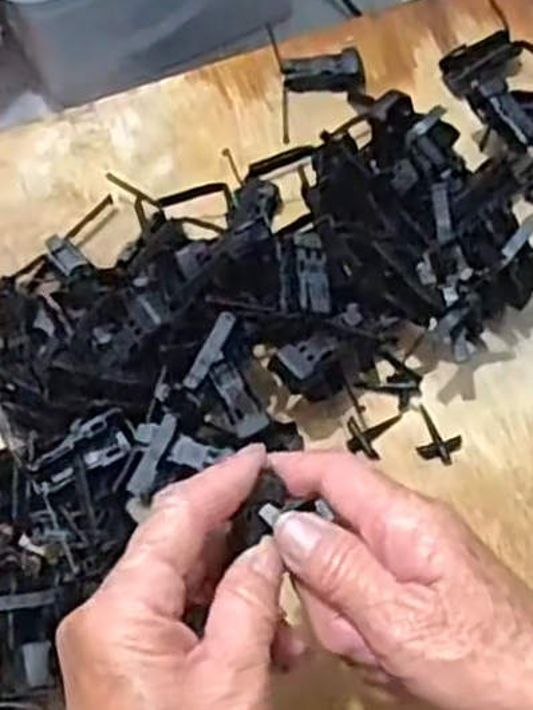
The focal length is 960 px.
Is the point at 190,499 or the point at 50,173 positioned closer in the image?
the point at 190,499

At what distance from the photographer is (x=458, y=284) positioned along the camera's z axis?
0.466 metres

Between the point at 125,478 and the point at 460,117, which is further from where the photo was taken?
the point at 460,117

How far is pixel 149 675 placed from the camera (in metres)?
0.276

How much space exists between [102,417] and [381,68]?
0.283m

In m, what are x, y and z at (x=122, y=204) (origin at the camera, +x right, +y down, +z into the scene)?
(-0.078, -0.082, 0.529)

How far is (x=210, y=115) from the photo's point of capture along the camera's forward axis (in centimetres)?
55.3

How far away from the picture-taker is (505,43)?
55.8 centimetres

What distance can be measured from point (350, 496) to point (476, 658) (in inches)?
2.74

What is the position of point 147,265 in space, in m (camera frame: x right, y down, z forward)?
(-0.057, -0.043, 0.466)

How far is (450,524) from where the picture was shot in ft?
1.026

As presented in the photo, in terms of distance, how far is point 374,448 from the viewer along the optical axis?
1.557 ft

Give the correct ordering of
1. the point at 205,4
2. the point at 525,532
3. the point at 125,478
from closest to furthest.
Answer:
the point at 125,478 → the point at 525,532 → the point at 205,4

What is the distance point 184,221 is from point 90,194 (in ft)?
0.200

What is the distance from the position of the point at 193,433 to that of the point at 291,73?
243mm

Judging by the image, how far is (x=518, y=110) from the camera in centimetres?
52.0

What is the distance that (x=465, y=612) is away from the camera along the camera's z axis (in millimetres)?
293

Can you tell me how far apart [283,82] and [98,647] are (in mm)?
376

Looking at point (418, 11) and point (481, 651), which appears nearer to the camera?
point (481, 651)

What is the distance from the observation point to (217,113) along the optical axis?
21.86 inches

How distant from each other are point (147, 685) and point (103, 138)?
351 mm

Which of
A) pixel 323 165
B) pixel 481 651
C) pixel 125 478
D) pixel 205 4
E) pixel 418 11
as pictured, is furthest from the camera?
pixel 205 4

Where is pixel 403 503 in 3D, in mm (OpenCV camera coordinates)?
(46, 50, 321)
